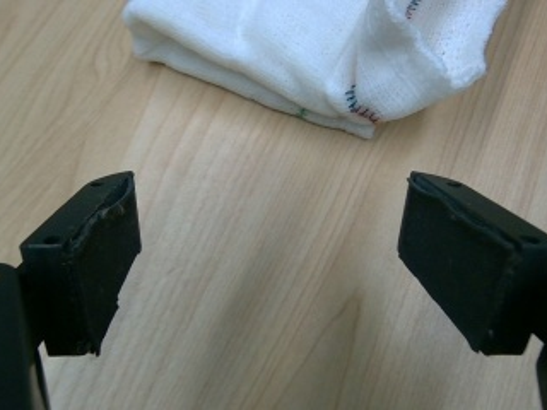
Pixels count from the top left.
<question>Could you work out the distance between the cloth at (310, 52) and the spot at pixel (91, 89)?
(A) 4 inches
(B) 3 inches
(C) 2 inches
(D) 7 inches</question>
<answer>A</answer>
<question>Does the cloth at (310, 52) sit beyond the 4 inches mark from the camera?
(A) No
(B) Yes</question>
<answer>B</answer>
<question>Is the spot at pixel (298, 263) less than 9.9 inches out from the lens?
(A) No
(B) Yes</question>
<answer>B</answer>
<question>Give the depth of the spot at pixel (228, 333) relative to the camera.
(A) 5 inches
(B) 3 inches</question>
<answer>A</answer>
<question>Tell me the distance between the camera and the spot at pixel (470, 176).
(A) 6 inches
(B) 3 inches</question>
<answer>A</answer>
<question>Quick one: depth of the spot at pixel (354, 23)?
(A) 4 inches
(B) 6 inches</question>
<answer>B</answer>
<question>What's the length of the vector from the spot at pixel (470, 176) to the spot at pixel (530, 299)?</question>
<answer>3 inches</answer>
